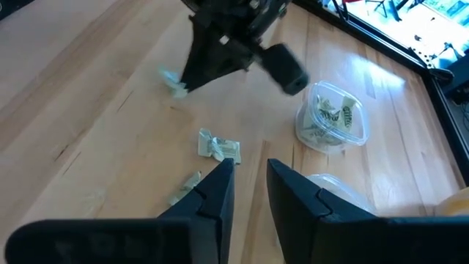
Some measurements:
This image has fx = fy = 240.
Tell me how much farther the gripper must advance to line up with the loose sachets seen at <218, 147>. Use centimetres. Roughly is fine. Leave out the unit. 15
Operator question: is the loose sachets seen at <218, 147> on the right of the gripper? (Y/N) N
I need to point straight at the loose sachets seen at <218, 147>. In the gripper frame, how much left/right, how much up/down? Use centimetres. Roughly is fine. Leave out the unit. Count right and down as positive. [-3, 6]
